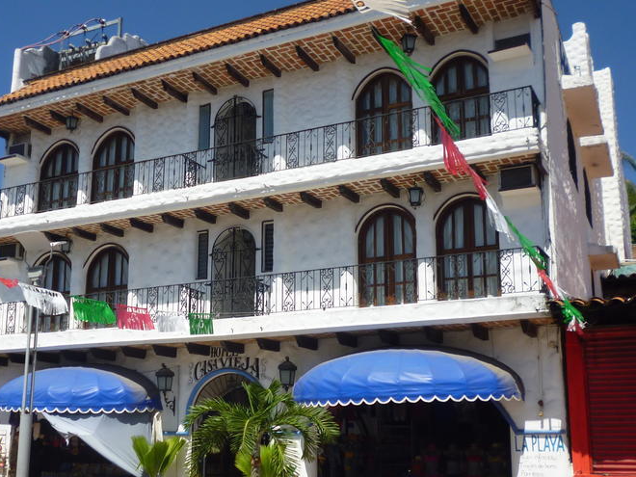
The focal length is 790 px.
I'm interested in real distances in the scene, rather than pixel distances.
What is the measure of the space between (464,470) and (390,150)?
284 inches

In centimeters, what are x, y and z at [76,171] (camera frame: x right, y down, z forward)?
(-645, -181, 2086)

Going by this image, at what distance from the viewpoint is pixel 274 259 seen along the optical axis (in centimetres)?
1754

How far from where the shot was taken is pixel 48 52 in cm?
2423

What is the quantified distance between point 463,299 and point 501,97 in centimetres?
401

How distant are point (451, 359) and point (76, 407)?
7.95 m

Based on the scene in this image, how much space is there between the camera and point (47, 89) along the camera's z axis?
20005 millimetres

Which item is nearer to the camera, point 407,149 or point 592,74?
point 407,149

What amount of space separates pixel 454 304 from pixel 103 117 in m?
11.1

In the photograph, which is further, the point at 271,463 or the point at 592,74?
the point at 592,74

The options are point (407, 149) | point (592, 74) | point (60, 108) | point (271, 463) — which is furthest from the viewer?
point (592, 74)

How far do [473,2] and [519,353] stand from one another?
22.1 feet

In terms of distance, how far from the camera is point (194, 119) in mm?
19408

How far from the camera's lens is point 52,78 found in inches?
885

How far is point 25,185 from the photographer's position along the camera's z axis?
20.8 m

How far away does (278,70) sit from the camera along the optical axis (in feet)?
60.3

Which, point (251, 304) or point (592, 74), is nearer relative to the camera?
point (251, 304)

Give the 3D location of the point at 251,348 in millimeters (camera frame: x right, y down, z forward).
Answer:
(-1470, 2409, 17156)

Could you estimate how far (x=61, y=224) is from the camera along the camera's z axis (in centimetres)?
1947

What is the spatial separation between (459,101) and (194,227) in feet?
22.1

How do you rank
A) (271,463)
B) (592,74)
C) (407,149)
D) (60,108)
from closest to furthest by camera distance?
(271,463) < (407,149) < (60,108) < (592,74)

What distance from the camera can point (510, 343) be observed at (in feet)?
48.1

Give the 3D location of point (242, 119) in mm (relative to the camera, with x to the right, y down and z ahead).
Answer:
(-1821, -2830, 19013)
